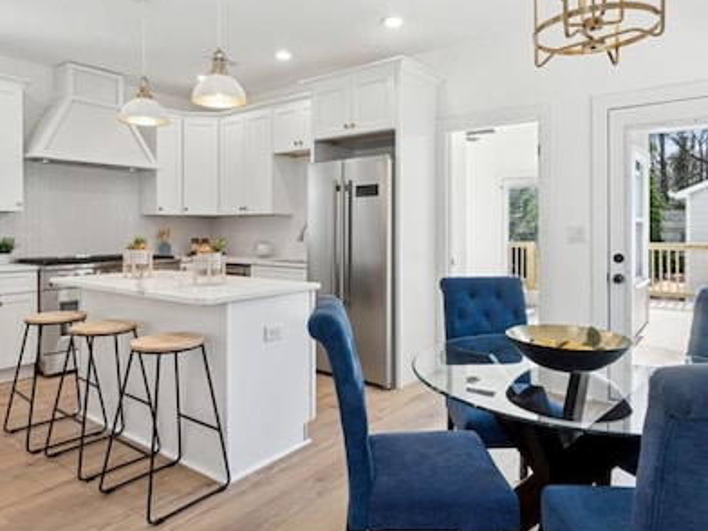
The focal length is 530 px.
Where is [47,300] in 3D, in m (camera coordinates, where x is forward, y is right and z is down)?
(4.47, -2.56, 0.28)

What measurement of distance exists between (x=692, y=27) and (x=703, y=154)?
810mm

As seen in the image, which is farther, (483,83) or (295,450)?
(483,83)

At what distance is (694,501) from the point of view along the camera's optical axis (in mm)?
1017

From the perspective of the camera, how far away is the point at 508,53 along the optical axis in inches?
156

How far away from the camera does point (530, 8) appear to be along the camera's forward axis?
140 inches

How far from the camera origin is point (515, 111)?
3943mm

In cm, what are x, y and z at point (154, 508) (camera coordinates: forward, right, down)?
(245, -89, 108)

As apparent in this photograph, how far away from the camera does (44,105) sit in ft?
15.9

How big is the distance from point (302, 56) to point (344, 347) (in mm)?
3693

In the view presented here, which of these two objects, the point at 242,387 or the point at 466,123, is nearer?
the point at 242,387

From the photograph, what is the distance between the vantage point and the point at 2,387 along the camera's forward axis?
4.27m

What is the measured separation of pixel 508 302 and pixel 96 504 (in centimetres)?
219

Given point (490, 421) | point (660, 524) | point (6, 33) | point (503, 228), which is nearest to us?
point (660, 524)

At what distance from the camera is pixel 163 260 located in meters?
5.32

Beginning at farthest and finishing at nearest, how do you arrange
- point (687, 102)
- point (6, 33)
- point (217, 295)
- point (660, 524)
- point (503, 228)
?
point (503, 228) → point (6, 33) → point (687, 102) → point (217, 295) → point (660, 524)

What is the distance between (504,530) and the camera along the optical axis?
5.15 feet

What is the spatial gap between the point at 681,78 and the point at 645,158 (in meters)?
0.54

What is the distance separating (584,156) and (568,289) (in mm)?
965

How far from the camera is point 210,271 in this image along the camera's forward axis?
309 cm

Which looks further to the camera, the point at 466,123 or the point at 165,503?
the point at 466,123

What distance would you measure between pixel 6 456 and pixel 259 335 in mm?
1560

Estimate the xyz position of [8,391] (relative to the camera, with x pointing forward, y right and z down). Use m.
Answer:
(4.20, -2.68, 0.96)
